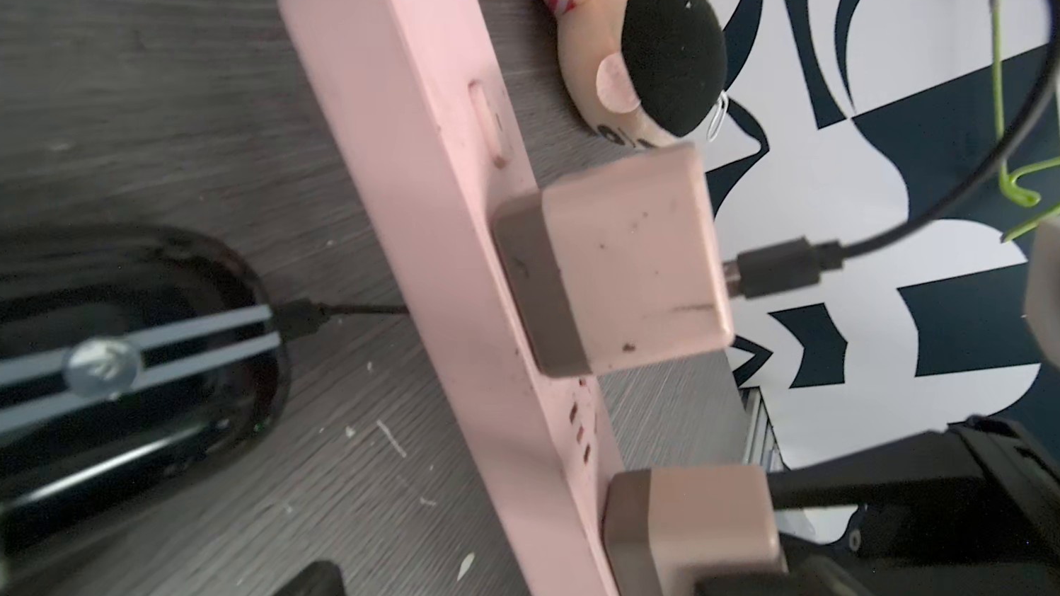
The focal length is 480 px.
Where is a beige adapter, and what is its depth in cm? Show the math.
Position in the image: (606, 245)
Edges: (512, 290), (716, 242)
Size in pixels = sqrt((716 - 512)**2 + (290 - 242)**2) = 210 px
True size ~ 4.2 cm
Distance = focal length * true size / size in pixels = 480 * 4.2 / 210 = 9.6 cm
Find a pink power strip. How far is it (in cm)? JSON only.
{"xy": [380, 9], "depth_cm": 8.0}
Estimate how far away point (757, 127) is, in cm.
47.5
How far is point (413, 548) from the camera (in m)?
0.17
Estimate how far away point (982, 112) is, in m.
0.40
